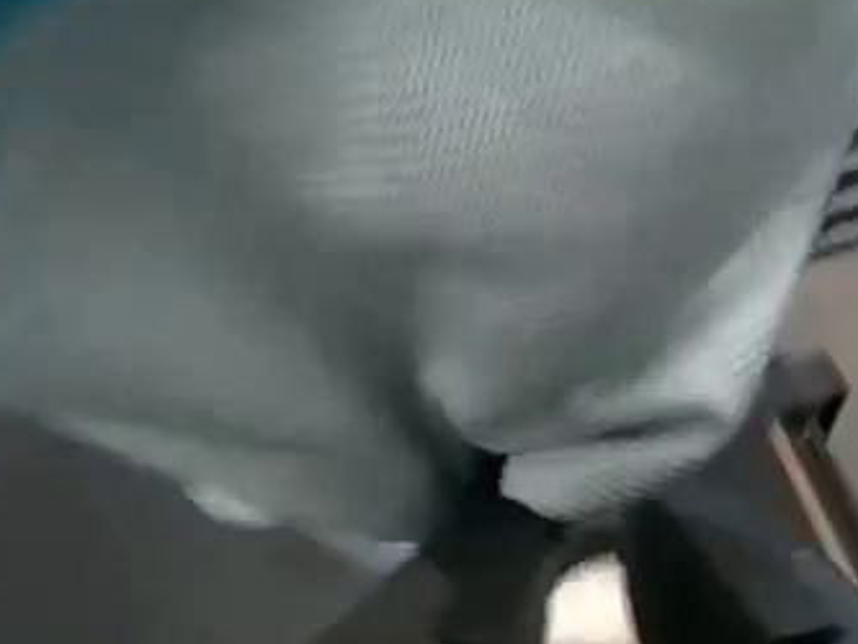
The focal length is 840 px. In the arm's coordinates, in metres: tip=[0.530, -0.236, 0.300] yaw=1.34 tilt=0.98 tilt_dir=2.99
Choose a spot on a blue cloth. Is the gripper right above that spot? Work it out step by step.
Blue cloth: pixel (323, 189)
Where the gripper would land: (586, 499)
Gap right in the image ≈ -0.022 m
Gap up in the image ≈ 0.009 m
Image right, in the arm's axes = (cos(yaw), sin(yaw)) = (cos(1.34), sin(1.34)) = (0.229, 0.973)
Image up, in the arm's axes = (-sin(yaw), cos(yaw)) = (-0.973, 0.229)
Move = gap right × image right + gap up × image up = -0.022 × (0.229, 0.973) + 0.009 × (-0.973, 0.229) = (-0.014, -0.019) m
New position = tip + move = (0.530, -0.236) + (-0.014, -0.019) = (0.516, -0.255) m
Length of the move = √((-0.014)² + (-0.019)²) = 0.024 m
Lined up (within 0.02 m)? 0.024 ≥ 0.02, so no
